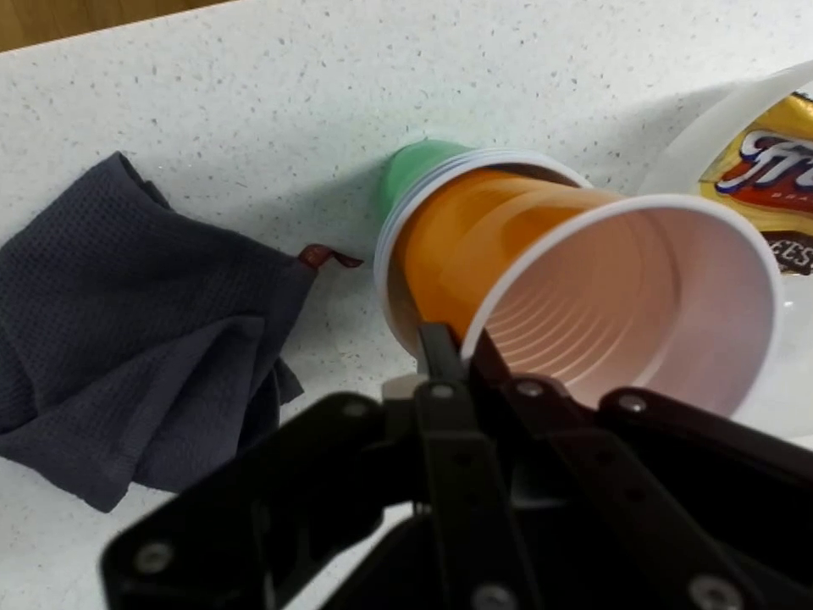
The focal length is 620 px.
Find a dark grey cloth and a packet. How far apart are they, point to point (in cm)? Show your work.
Dark grey cloth: at (148, 303), depth: about 35.0 cm
Packet: at (788, 174), depth: about 31.5 cm
Difference in the image plane: about 34.1 cm
Depth difference = 35.0 - 31.5 = 3.5 cm
Straight-line distance = sqrt(difference in the image plane^2 + depth difference^2) = sqrt(34.1^2 + 3.5^2) = 34.3 cm
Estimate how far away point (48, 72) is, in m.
0.314
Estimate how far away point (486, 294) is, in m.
0.151
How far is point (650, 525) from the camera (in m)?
0.081
